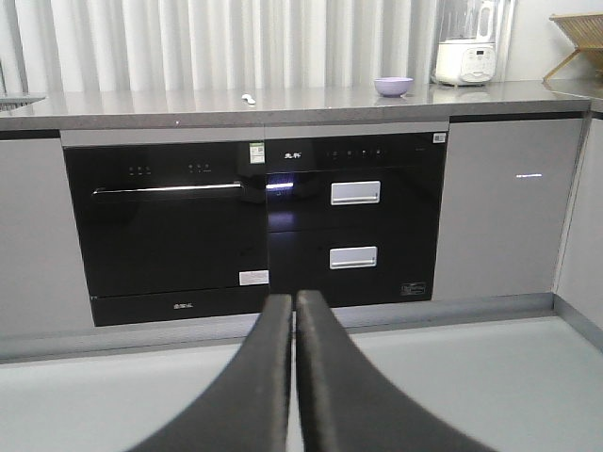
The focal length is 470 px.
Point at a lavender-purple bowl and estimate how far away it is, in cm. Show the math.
Position in the image: (394, 87)
Edge pixels: (375, 87), (410, 87)
Apparent size = 410 - 375 = 35 px
Physical size: about 11.6 cm
Depth = focal length * physical size / apparent size = 470 * 11.6 / 35 = 155.8 cm
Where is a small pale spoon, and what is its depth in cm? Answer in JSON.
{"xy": [249, 98], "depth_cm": 155.9}
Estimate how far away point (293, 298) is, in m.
1.54
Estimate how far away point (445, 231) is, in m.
1.60
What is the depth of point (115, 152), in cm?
136.7
